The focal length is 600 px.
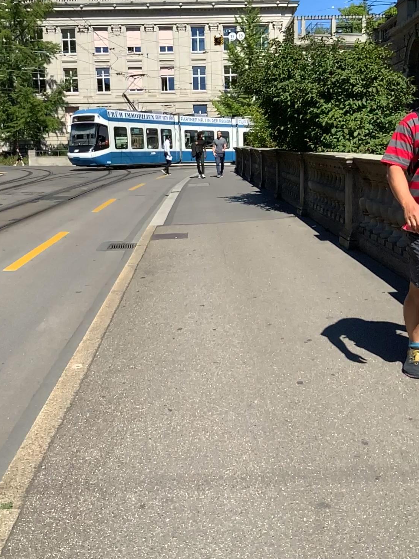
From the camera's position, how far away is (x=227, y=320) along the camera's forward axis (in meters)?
4.50

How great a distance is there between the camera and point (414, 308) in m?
3.73

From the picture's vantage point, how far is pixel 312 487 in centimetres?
236

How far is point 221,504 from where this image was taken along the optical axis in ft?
7.51

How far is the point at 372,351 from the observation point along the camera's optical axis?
148 inches

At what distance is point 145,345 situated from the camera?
4001 mm

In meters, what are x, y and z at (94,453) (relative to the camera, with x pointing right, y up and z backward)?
(-0.50, -0.76, -2.69)

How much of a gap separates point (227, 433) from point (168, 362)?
3.21 ft

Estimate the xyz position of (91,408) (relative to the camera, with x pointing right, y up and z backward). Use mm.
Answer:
(-605, -658, -3153)

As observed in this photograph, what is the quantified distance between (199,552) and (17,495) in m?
0.83

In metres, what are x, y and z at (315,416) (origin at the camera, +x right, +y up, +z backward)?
(0.51, -0.65, -2.93)

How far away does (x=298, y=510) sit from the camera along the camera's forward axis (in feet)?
7.33

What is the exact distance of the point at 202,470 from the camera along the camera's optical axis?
99.1 inches

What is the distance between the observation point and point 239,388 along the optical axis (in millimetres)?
3304
